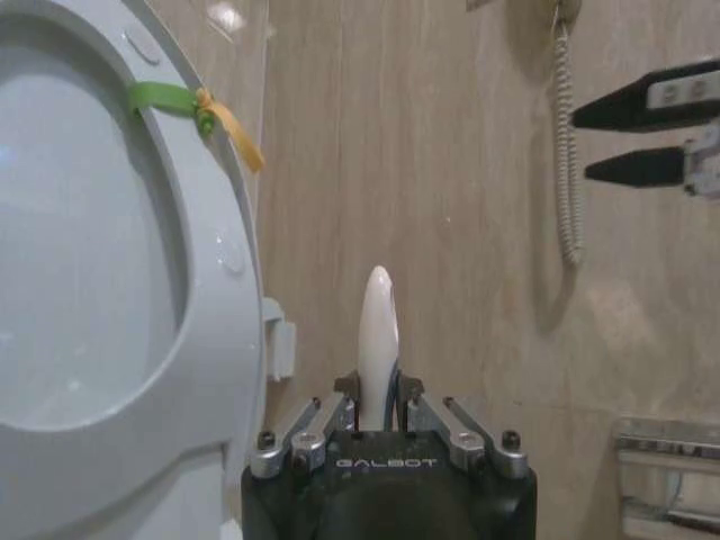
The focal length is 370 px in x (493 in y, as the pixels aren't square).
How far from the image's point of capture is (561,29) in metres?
0.562

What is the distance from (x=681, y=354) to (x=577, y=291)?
0.417ft

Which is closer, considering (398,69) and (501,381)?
(501,381)

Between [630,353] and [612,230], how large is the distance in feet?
0.426

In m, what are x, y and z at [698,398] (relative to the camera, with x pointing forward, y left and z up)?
(0.436, -0.406, -0.114)

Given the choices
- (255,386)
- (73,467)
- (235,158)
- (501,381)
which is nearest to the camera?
(73,467)

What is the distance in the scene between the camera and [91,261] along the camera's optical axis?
362 millimetres

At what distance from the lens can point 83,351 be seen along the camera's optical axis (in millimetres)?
333

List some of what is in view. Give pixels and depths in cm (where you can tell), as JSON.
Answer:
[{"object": "pale handle", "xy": [378, 327]}, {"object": "lid", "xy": [101, 248], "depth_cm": 37.2}]

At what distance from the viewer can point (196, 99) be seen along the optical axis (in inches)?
17.59

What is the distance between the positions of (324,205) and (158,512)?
0.583 metres

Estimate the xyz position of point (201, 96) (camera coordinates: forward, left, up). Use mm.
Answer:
(446, 196, 162)

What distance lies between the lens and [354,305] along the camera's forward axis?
745 millimetres

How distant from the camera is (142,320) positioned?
14.99 inches

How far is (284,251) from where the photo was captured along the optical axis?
2.859 feet

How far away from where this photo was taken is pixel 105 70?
15.80 inches

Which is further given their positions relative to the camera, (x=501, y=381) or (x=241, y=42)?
(x=241, y=42)

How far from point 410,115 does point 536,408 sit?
460 mm
